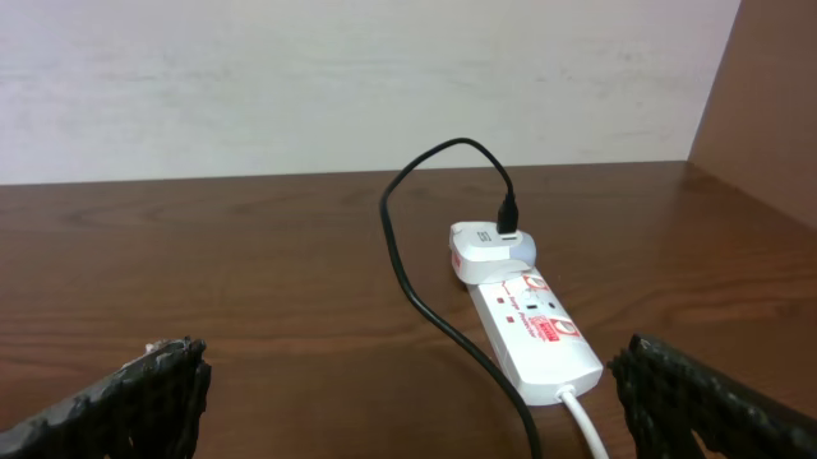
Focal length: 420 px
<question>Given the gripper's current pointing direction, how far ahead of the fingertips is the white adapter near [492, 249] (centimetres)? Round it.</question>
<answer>Estimated 24 cm.</answer>
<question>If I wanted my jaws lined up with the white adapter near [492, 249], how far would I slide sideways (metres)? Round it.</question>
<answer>From here, 0.07 m to the right.</answer>
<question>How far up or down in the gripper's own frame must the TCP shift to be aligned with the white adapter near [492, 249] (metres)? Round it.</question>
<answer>It's 0.09 m down.</answer>
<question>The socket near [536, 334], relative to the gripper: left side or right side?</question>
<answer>I'd say right.</answer>
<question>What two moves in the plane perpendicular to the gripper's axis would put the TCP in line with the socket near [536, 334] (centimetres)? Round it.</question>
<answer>Move 9 cm to the right and 12 cm down.</answer>
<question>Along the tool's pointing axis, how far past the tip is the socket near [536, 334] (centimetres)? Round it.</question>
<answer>Around 17 cm forward.</answer>
